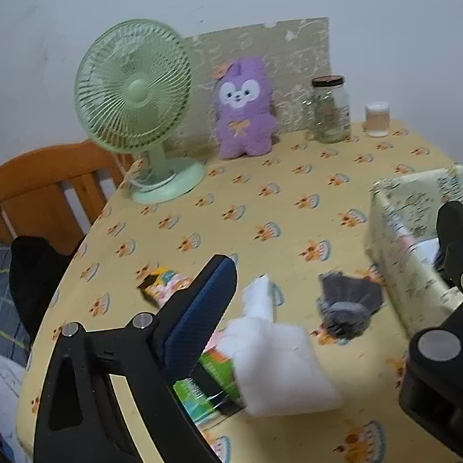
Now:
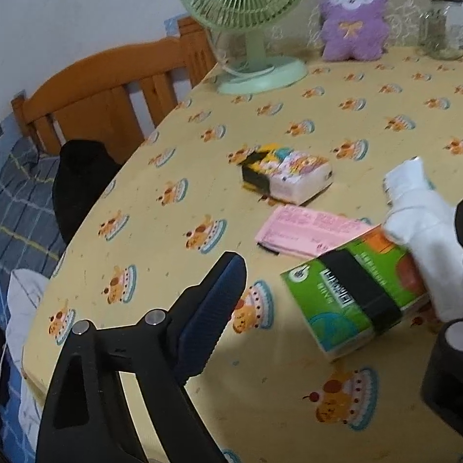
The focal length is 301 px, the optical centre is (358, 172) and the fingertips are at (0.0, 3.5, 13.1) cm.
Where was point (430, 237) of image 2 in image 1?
[240, 356]
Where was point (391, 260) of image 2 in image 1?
[227, 368]
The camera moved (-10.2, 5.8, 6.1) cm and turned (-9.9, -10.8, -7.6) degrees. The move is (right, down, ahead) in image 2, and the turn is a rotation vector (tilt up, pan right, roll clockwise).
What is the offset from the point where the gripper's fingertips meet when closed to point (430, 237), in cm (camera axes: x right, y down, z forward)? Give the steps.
Match in image 1: (240, 356)
Lens distortion: too large to triangulate
Depth ≈ 15.1 cm
Right of the camera ≈ 3.7 cm
Down from the camera ≈ 3.4 cm
From the fingertips = (right, down, depth) − fingertips = (3.7, 3.4, 15.1) − (0.0, 3.5, 13.1) = (3.7, -0.1, 2.0) cm
Between the fingers? no
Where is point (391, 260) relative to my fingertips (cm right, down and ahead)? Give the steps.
Match in image 1: (227, 368)
Lens distortion: too large to triangulate
Depth ≈ 16.3 cm
Right of the camera ≈ 1.9 cm
Down from the camera ≈ 4.9 cm
From the fingertips = (right, down, depth) − fingertips = (1.9, 4.9, 16.3) − (0.0, 3.5, 13.1) = (1.9, 1.4, 3.2) cm
Between the fingers? no
